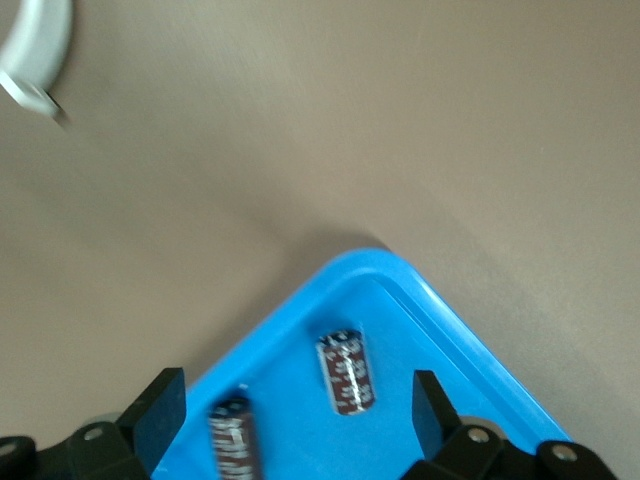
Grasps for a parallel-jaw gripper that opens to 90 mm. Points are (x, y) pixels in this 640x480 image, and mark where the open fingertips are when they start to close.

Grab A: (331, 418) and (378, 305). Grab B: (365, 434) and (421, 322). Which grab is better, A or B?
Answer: A

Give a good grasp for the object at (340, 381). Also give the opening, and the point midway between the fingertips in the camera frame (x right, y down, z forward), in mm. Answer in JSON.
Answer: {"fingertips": [[311, 367], [385, 354]], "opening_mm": 50, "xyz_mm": [16, 77, 257]}

